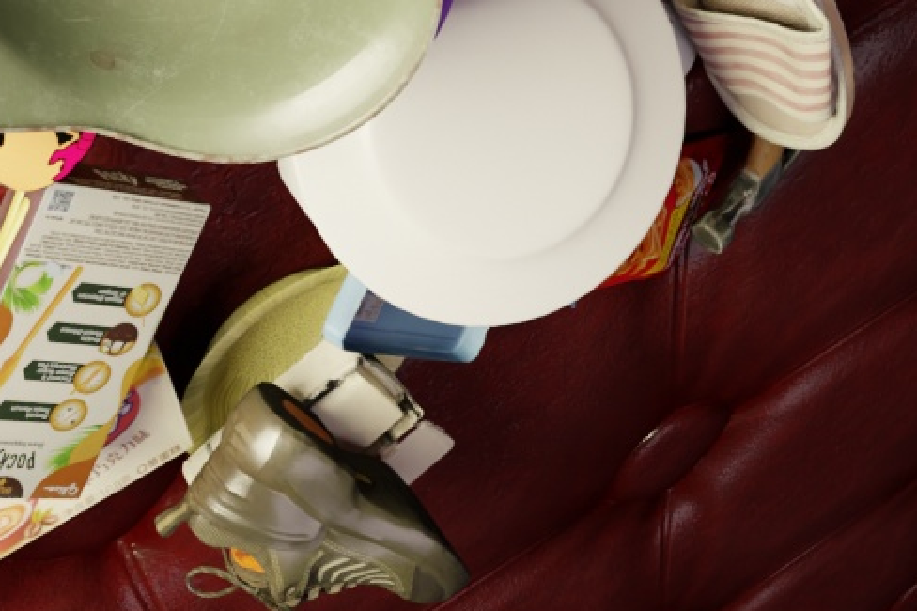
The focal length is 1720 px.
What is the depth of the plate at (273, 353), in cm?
112.7
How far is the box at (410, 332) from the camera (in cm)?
110.8
